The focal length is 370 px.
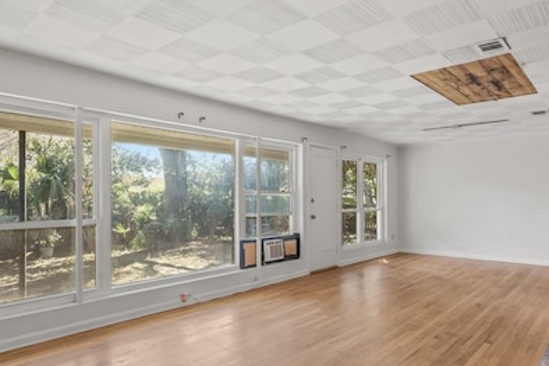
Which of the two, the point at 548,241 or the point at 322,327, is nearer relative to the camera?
the point at 322,327

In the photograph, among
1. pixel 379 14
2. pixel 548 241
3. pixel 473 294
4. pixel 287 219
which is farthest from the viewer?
pixel 548 241

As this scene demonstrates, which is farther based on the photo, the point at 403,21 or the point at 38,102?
the point at 38,102

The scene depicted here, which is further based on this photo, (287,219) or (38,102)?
(287,219)

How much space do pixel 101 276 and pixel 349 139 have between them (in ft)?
17.5

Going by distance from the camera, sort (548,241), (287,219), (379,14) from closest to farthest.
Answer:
(379,14) < (287,219) < (548,241)

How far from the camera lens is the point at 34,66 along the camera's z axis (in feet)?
10.8

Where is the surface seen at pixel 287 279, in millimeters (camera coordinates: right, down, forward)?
(195, 1555, 5949)

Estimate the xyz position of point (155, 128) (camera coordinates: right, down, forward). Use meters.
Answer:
(-1.46, -0.65, 4.41)

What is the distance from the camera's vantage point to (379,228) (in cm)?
864

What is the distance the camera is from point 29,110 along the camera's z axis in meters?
3.38

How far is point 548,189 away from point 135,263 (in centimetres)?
769

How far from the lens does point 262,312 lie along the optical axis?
425 cm

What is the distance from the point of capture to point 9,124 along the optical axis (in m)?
3.28

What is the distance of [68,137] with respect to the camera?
3651 millimetres

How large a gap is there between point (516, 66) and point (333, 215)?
3.93 metres

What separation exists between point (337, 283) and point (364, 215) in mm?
2623

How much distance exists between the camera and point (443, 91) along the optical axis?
453cm

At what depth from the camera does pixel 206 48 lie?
10.4 feet

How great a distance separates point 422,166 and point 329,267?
12.4ft

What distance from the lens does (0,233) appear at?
10.4 ft

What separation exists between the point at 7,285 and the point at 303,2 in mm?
3447

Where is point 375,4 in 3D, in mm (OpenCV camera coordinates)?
(674, -1203, 2559)
